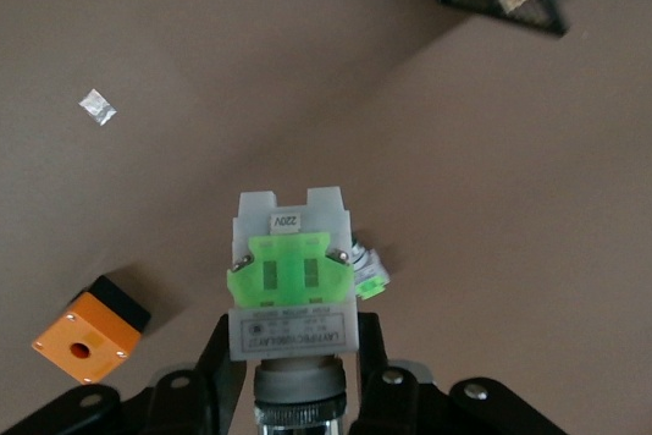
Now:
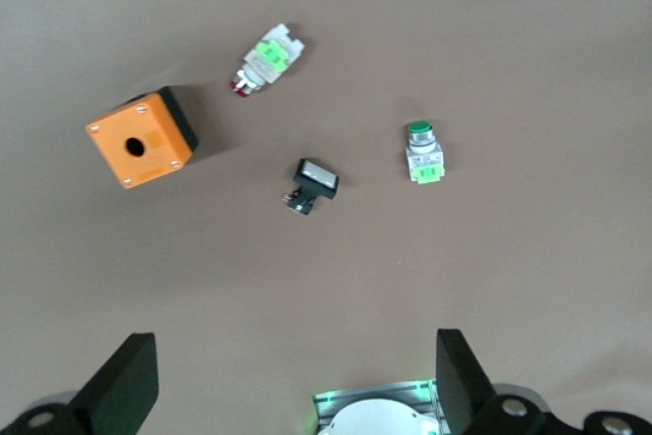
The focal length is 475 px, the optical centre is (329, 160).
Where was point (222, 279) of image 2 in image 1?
hidden
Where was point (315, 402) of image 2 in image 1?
out of view
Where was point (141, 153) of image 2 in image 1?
[87, 353]
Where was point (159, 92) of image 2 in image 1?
[91, 288]
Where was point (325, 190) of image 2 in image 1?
hidden
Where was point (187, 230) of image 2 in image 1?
hidden
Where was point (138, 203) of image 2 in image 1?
[122, 380]
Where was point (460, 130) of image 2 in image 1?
[390, 230]
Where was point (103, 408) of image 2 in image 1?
on the gripper
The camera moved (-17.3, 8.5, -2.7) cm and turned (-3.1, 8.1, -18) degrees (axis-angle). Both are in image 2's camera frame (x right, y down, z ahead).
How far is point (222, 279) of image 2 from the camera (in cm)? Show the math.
Same point in image 1: hidden, so can't triangulate
Depth by eye ≈ 62.1 cm
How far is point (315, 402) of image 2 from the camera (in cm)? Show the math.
Same point in image 1: out of view, so can't triangulate
Depth by eye ≈ 71.2 cm
